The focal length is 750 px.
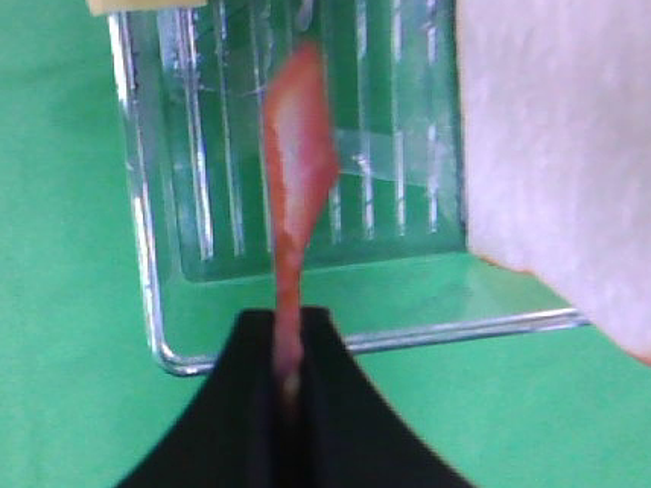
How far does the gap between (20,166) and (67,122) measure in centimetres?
2.1

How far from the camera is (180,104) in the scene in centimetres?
23.0

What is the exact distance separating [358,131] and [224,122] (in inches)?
1.72

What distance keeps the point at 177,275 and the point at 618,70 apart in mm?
150

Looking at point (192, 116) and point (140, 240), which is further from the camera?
point (192, 116)

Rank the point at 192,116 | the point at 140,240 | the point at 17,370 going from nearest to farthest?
the point at 140,240 → the point at 192,116 → the point at 17,370

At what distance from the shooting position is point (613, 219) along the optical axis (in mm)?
181

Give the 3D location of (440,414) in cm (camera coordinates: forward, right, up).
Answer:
(28.8, 4.2, -6.2)

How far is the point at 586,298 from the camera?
199mm

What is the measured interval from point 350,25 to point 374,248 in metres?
0.08

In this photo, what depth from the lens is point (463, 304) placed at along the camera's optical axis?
0.27 meters

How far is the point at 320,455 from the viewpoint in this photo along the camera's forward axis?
0.08m

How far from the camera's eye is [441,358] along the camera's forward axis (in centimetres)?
28.0

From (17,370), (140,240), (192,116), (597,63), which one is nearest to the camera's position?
(597,63)

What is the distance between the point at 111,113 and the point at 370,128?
8.3cm

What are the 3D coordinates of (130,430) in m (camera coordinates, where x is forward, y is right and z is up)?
(0.268, -0.068, -0.065)

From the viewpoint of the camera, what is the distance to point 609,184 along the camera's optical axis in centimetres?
17.9

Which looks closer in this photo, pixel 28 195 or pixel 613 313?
pixel 613 313

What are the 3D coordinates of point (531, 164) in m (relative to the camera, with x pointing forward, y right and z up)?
(0.209, 0.056, 0.022)

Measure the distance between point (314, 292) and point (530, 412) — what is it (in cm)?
9.7

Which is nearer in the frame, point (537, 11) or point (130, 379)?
point (537, 11)

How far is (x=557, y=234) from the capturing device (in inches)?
8.06

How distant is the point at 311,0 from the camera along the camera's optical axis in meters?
0.23
